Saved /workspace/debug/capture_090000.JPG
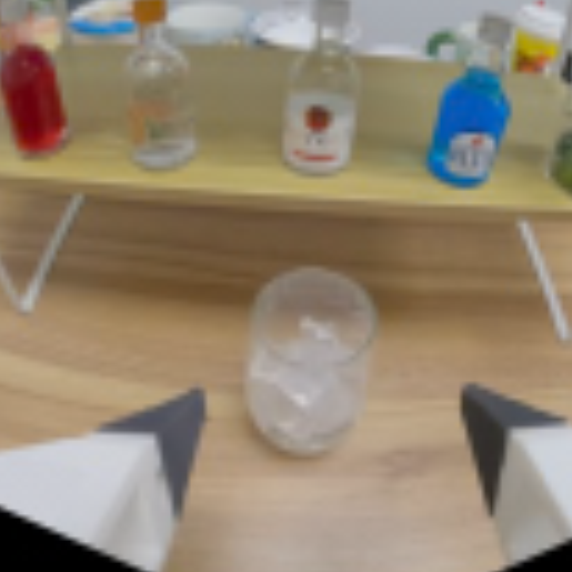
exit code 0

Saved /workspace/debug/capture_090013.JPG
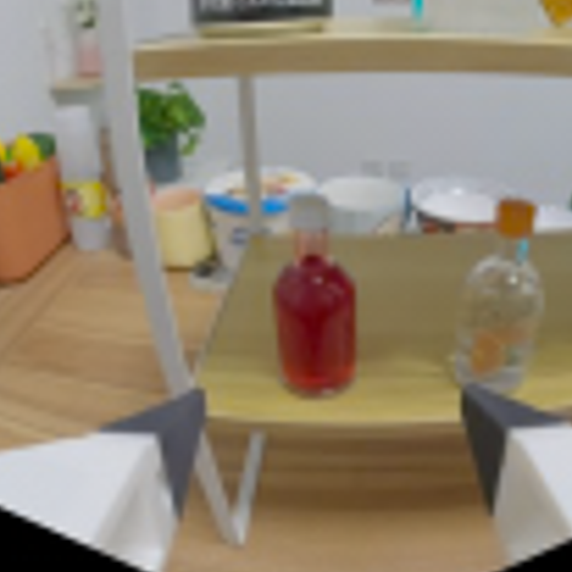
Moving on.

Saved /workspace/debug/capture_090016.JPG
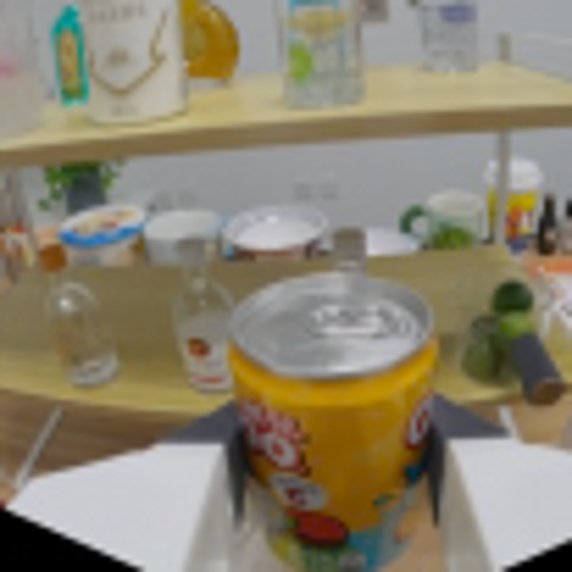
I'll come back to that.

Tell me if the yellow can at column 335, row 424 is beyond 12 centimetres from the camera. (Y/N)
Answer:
N
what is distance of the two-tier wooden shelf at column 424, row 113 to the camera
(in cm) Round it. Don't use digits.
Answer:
Nineteen centimetres
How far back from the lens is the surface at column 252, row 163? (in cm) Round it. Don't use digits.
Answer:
Two hundred nine centimetres
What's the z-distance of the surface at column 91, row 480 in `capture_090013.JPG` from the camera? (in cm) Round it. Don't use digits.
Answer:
Eight centimetres
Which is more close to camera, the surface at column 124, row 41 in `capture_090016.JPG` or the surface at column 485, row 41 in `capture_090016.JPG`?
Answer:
The surface at column 124, row 41 in `capture_090016.JPG`
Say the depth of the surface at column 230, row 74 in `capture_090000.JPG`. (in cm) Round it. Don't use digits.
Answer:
Thirty-five centimetres
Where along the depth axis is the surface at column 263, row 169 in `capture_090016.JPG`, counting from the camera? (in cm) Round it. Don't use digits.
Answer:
Two hundred ten centimetres
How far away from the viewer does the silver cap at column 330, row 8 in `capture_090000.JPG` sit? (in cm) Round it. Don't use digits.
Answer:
Twenty centimetres
